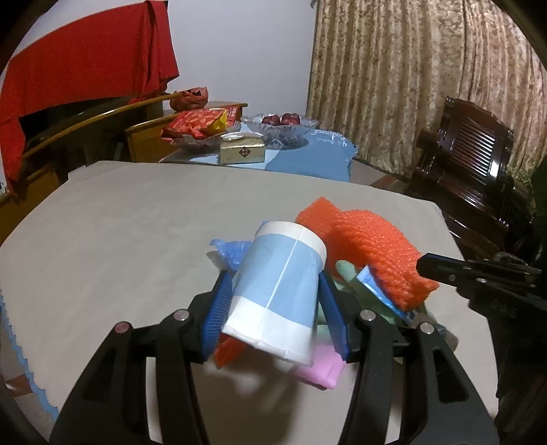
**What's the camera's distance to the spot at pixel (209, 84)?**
138.7 cm

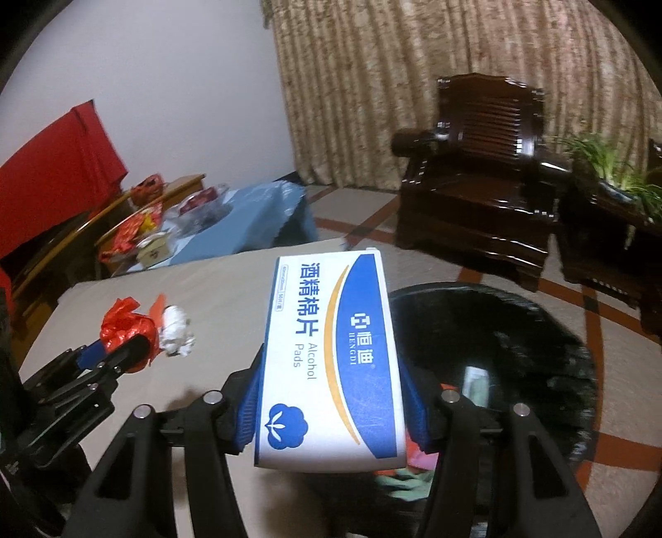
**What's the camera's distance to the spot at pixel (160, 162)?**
141.4 cm

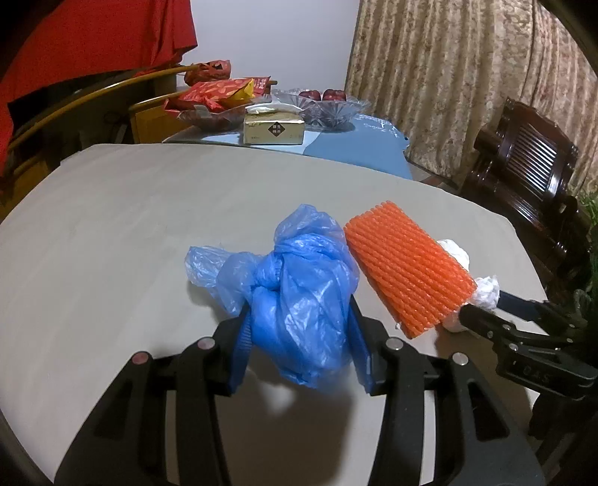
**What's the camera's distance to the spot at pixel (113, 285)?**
16.5 cm

